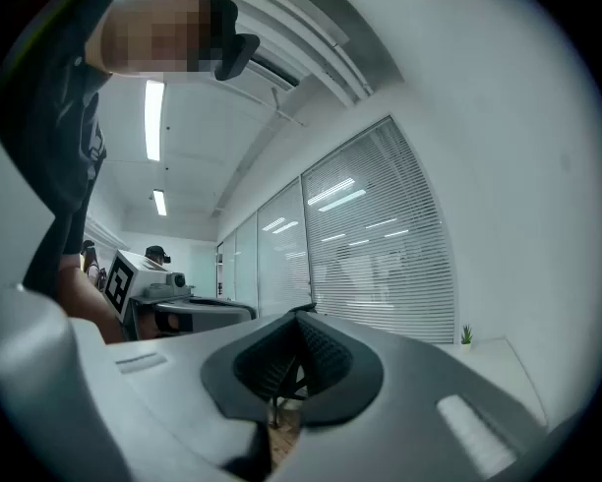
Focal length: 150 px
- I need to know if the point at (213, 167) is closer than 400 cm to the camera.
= yes
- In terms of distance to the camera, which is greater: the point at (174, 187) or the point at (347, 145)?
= point at (174, 187)
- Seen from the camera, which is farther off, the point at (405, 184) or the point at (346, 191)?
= point at (346, 191)
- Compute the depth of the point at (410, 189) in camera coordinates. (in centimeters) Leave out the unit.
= 83
